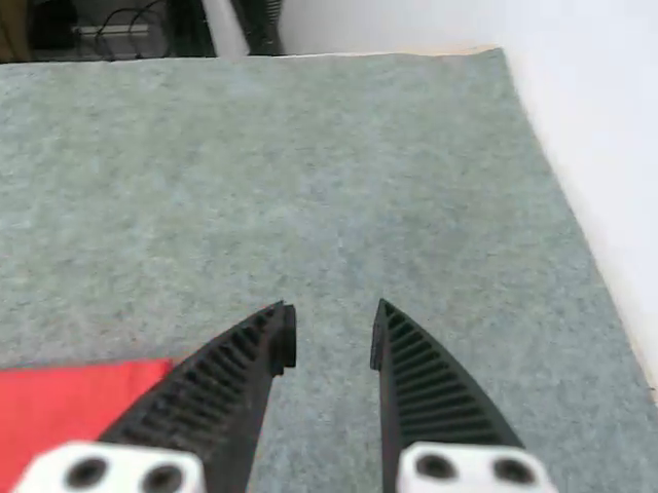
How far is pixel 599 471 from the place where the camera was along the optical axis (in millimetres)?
333

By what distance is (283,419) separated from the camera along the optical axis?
0.302 metres

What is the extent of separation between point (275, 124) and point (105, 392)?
22.4 centimetres

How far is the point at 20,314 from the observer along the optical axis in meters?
0.290

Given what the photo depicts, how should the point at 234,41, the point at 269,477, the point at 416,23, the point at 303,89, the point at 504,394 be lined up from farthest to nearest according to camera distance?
1. the point at 234,41
2. the point at 416,23
3. the point at 303,89
4. the point at 504,394
5. the point at 269,477

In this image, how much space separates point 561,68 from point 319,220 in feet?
0.798

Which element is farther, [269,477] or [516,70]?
[516,70]

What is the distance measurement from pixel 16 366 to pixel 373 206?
26.0cm

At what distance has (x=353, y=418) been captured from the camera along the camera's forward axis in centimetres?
31.1

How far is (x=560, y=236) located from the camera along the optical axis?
394 millimetres

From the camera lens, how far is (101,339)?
11.60 inches

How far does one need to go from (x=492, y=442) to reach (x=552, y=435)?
30.1 centimetres

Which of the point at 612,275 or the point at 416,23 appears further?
the point at 416,23

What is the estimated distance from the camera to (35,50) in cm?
113.3

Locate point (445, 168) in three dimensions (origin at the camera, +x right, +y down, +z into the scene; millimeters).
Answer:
(103, -61, 392)

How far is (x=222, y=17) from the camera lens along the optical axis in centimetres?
109.5

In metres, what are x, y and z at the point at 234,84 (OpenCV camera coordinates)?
(-0.071, -0.126, 0.376)
